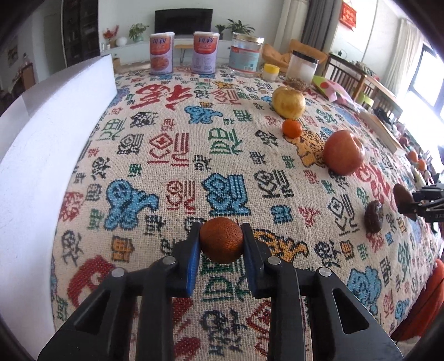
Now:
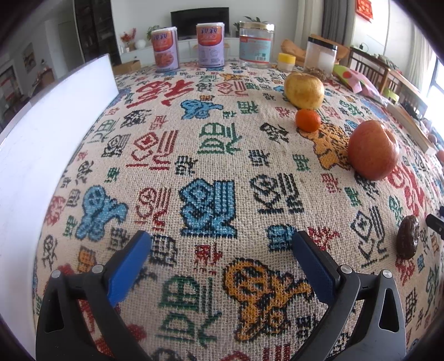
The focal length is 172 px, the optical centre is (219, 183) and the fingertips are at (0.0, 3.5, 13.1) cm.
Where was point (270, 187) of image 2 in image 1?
[269, 179]
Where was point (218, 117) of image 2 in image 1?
[220, 123]
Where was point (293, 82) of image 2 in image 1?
[281, 96]
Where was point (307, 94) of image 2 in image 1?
[292, 107]
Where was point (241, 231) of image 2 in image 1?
[253, 210]
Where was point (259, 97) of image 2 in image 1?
[251, 107]
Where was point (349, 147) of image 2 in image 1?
[324, 150]
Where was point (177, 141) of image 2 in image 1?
[190, 142]
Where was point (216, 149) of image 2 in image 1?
[224, 150]
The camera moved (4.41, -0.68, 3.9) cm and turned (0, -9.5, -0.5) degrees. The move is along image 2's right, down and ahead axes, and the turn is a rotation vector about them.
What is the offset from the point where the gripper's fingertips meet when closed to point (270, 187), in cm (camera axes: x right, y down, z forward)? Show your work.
Match in image 1: (269, 179)
Lens distortion: small
Corrected for the turn = (269, 179) rotated by (0, 9.5, 0.5) degrees = (302, 179)
Shift in x = 302 - 270 = 32 px
Pixels from centre = 302 - 219 = 83 px
Depth = (focal length * move right - pixels from centre * move ahead) / shift = (172 * 4.41 - 83 * 3.9) / 32 = (758.52 - 323.7) / 32 = 434.82 / 32 = 13.6 cm
Right of the camera ≈ 4.2 cm
Down from the camera ≈ 0.3 cm
From the fingertips = (right, down, depth) - fingertips = (4.2, 0.3, 13.6) - (0.0, 3.5, 13.1) = (4.2, -3.2, 0.5) cm
Between the fingers? no
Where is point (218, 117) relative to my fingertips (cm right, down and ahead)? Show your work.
Match in image 1: (220, 123)
Lens distortion: small
Corrected for the turn = (220, 123) rotated by (0, 9.5, 0.5) degrees = (249, 122)
Shift in x = 249 - 218 = 31 px
Pixels from centre = 249 - 219 = 30 px
Depth = (focal length * move right - pixels from centre * move ahead) / shift = (172 * 4.41 - 30 * 3.9) / 31 = (758.52 - 117) / 31 = 641.52 / 31 = 20.7 cm
Right of the camera ≈ -0.1 cm
Down from the camera ≈ -8.5 cm
From the fingertips = (right, down, depth) - fingertips = (-0.1, -8.5, 20.7) - (0.0, 3.5, 13.1) = (-0.1, -12.0, 7.6) cm
Between the fingers? no
